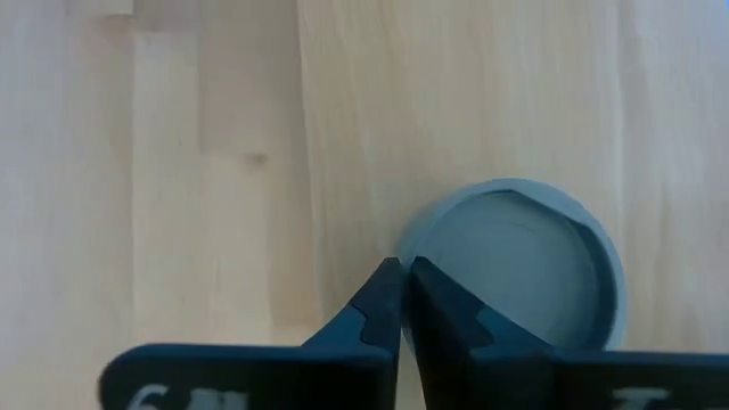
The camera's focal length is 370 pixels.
How far does the blue can seen at (x=518, y=268) sit from the gripper fingertips? No need to be exact.
0.04 m.
